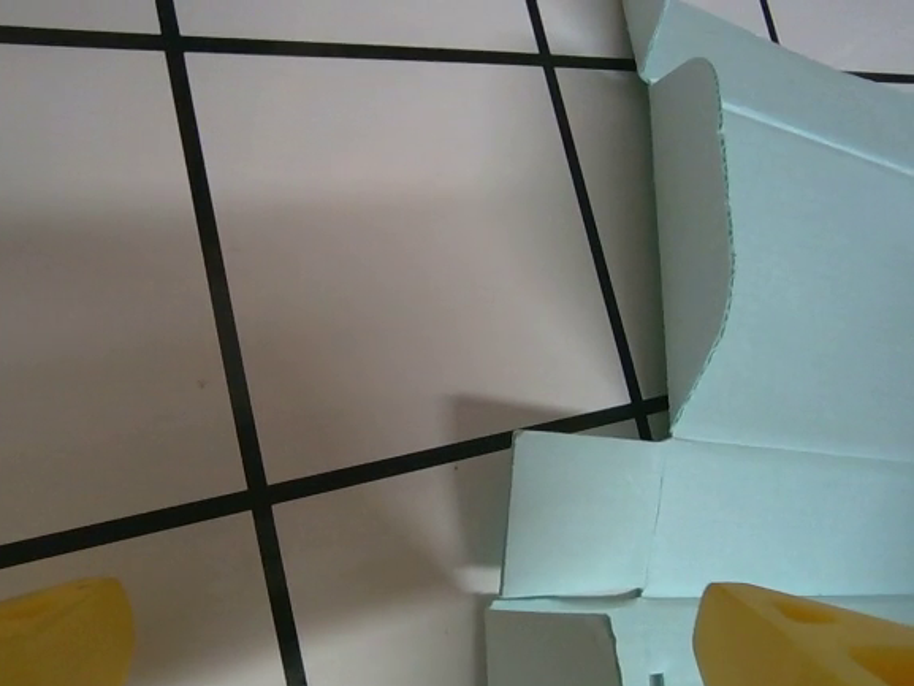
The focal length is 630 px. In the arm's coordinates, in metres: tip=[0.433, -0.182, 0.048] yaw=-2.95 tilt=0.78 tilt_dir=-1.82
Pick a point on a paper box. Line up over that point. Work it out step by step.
Paper box: at (778, 487)
Where the gripper would land: (340, 589)
Error right in the image ≈ 0.129 m
Error up in the image ≈ 0.024 m
Image right, in the arm's axes = (cos(yaw), sin(yaw)) = (cos(-2.95), sin(-2.95)) = (-0.982, -0.190)
Image up, in the arm's axes = (-sin(yaw), cos(yaw)) = (0.190, -0.982)
Move = error right * image right + error up * image up = 0.129 * (-0.982, -0.190) + 0.024 * (0.190, -0.982) = (-0.122, -0.048) m
Target = tip + move = (0.433, -0.182) + (-0.122, -0.048) = (0.311, -0.230) m
Distance to move = sqrt((-0.122)^2 + (-0.048)^2) = 0.131 m
Lined up before the move (within 0.02 m)? 0.131 >= 0.02, so no
